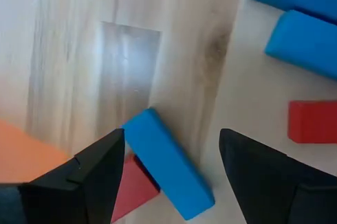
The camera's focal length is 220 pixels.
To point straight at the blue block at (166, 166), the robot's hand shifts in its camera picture down.
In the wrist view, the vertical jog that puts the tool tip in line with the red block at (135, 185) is 46 mm down.
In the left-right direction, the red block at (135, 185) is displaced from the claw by 20 mm to the left.
